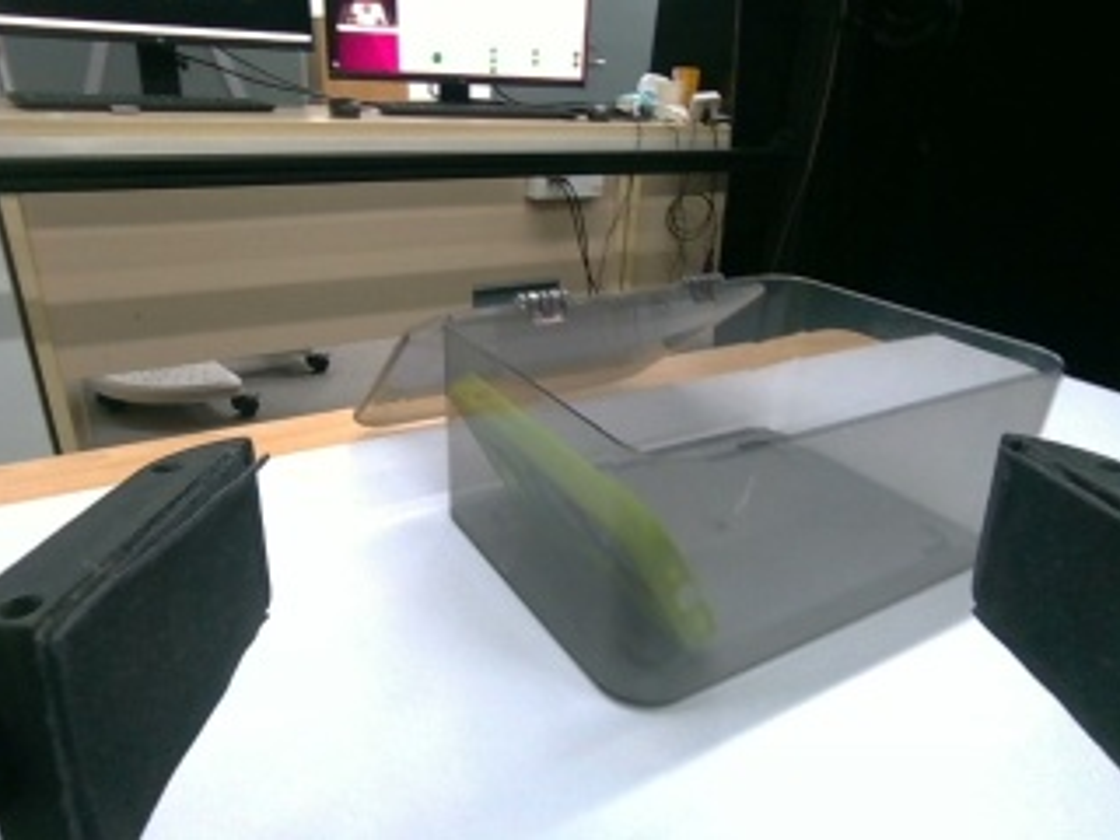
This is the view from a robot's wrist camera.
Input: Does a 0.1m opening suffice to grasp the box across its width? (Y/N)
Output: N
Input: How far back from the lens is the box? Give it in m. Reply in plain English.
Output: About 0.467m.
